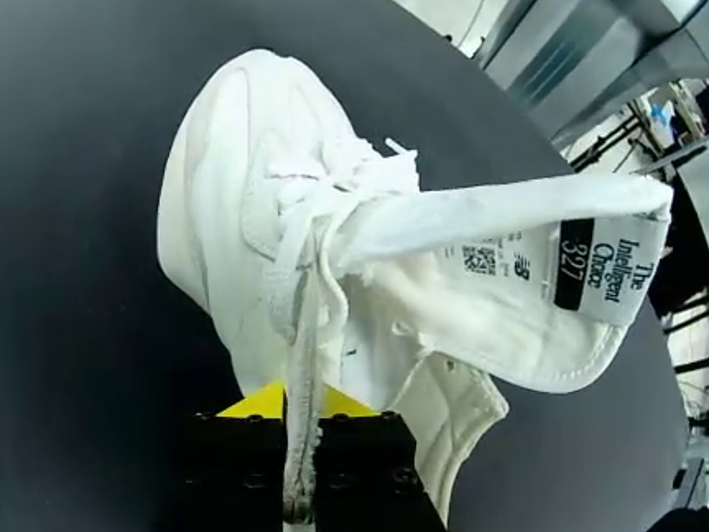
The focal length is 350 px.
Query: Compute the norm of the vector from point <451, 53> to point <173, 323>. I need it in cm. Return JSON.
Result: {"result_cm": 45.3}
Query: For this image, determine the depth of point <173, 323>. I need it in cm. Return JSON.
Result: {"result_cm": 20.3}
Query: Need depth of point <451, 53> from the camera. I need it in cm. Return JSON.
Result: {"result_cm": 39.4}
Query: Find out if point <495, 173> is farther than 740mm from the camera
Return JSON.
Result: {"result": false}
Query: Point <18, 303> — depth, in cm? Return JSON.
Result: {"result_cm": 16.3}
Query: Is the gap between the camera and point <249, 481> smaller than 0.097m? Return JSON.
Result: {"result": true}
